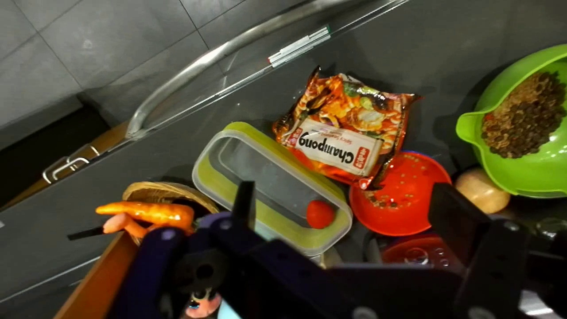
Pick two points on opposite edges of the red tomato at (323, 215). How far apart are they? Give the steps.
Actual size ≈ 4.4 cm
Edges: (307, 210), (334, 219)
Apparent size = √((334 − 307)² + (219 − 210)²) = 28 px
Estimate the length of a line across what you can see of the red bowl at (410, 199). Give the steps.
Actual size ≈ 13.6 cm
Edges: (363, 224), (445, 170)
Apparent size = √((445 − 363)² + (224 − 170)²) = 98 px
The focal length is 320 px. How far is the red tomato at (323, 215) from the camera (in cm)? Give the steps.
Distance = focal length × actual size ÷ apparent size = 320 × 4.4 ÷ 28 = 50.3 cm
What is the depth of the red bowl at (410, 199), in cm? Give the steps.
Distance = focal length × actual size ÷ apparent size = 320 × 13.6 ÷ 98 = 44.4 cm
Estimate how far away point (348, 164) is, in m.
0.419
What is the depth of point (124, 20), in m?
1.262
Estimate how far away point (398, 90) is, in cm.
44.5
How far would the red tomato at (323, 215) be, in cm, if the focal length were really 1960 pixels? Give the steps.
Distance = focal length × actual size ÷ apparent size = 1960 × 4.4 ÷ 28 = 308.0 cm
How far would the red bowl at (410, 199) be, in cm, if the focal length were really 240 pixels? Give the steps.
Distance = focal length × actual size ÷ apparent size = 240 × 13.6 ÷ 98 = 33.3 cm
